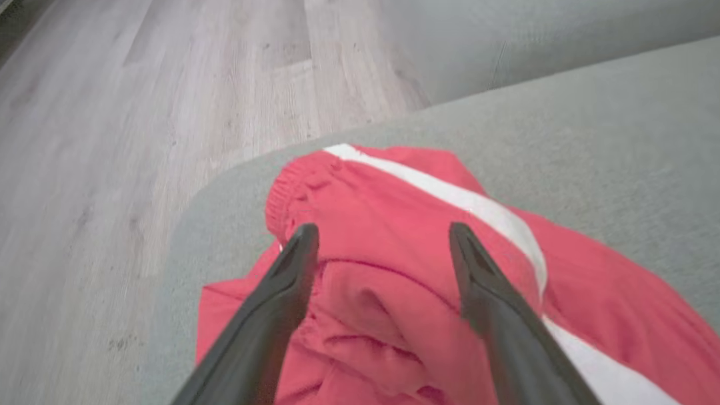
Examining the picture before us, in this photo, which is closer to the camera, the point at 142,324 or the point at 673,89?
the point at 673,89

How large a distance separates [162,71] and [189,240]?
1168 mm

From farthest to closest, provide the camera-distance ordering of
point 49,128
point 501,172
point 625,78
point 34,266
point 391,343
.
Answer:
point 49,128
point 34,266
point 625,78
point 501,172
point 391,343

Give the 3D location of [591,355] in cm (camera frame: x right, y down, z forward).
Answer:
(11.4, 7.5, 14.7)

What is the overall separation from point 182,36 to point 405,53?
925 mm

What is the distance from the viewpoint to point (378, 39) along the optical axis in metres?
1.018

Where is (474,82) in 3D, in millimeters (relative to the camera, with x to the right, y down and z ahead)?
(164, -170, 454)

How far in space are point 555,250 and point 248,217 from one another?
0.240m

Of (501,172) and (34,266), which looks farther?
(34,266)

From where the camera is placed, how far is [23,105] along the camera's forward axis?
4.339 feet

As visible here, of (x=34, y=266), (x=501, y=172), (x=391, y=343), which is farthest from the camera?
(x=34, y=266)

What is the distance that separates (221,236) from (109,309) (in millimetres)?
662

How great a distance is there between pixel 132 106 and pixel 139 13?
2.386ft

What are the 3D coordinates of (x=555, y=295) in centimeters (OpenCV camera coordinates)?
(11.2, 5.3, 17.6)

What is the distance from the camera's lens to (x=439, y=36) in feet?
1.669

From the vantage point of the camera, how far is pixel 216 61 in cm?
115.8

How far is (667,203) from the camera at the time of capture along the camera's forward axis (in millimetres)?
195

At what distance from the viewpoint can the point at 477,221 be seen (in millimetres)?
137

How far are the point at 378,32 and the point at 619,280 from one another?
1046 millimetres

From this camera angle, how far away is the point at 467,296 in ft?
0.269

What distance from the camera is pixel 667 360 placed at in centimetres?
14.7

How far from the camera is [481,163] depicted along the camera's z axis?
254mm

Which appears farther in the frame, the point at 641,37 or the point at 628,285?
the point at 641,37
